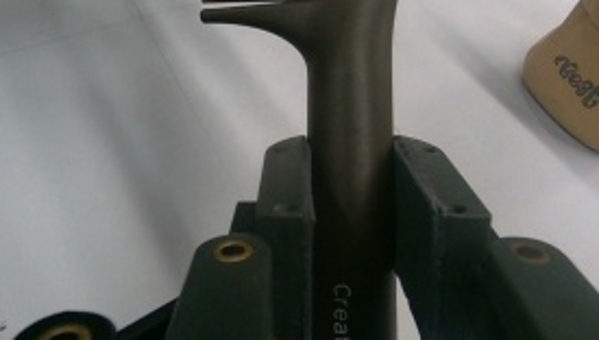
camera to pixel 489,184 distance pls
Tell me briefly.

It's about 0.24 meters away.

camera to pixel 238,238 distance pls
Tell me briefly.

It's about 0.07 meters away.

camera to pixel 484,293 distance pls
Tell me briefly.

It's about 0.07 meters away.

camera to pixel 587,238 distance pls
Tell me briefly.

It's about 0.23 meters away.

